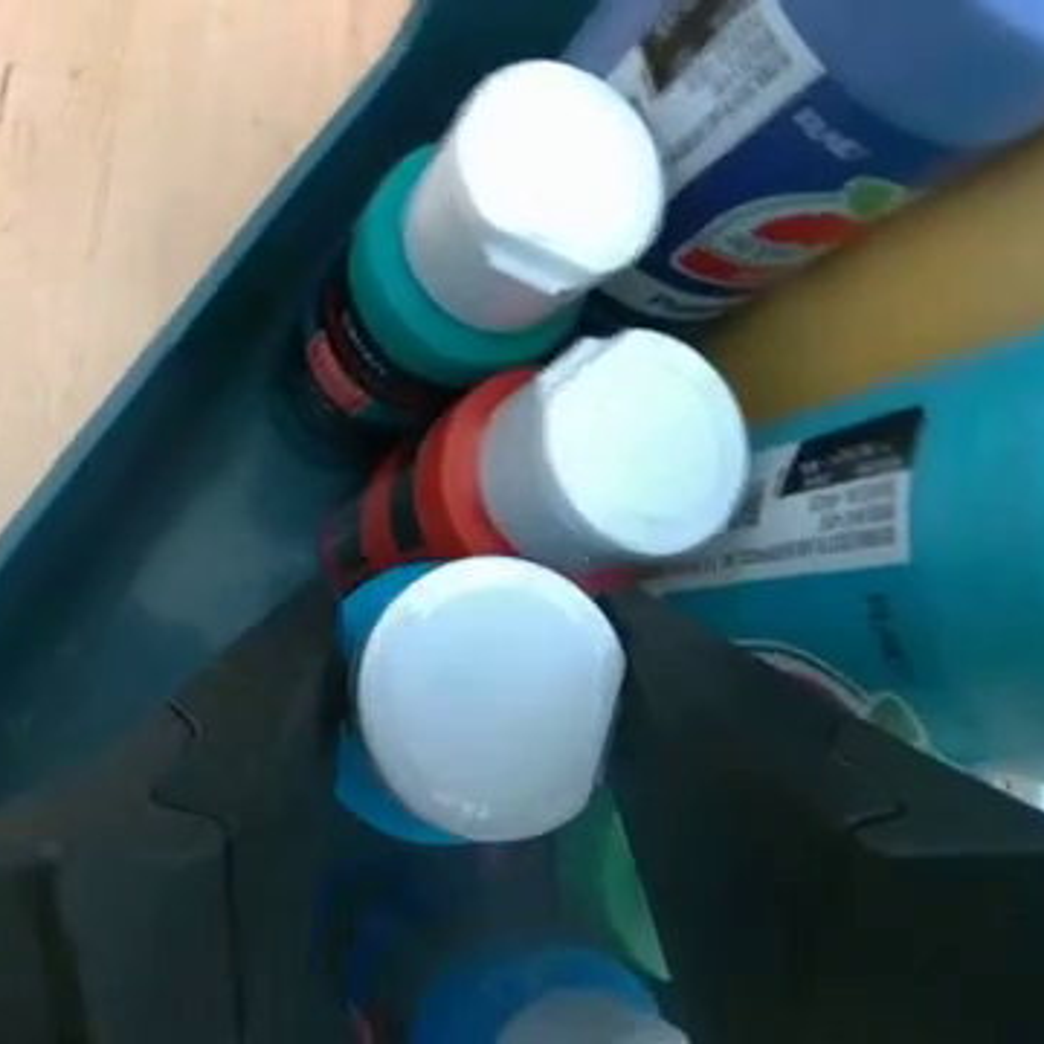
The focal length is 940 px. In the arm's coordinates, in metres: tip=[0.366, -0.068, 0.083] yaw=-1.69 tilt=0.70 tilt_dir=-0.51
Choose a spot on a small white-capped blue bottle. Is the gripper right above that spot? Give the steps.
Small white-capped blue bottle: pixel (482, 691)
Spot straight below the gripper: (486, 686)
Error right in the picture ≈ -0.010 m
Error up in the picture ≈ -0.003 m
Picture right, in the arm's axes = (cos(yaw), sin(yaw)) = (cos(-1.69), sin(-1.69)) = (-0.119, -0.993)
Picture up, in the arm's axes = (-sin(yaw), cos(yaw)) = (0.993, -0.119)
Move = error right * picture right + error up * picture up = -0.010 * (-0.119, -0.993) + (-0.003) * (0.993, -0.119) = (-0.002, 0.010) m
Goal = tip + move = (0.366, -0.068) + (-0.002, 0.010) = (0.364, -0.058) m
Distance to move = sqrt((-0.002)^2 + 0.010^2) = 0.010 m
Lined up (within 0.02 m)? 0.010 < 0.02, so yes
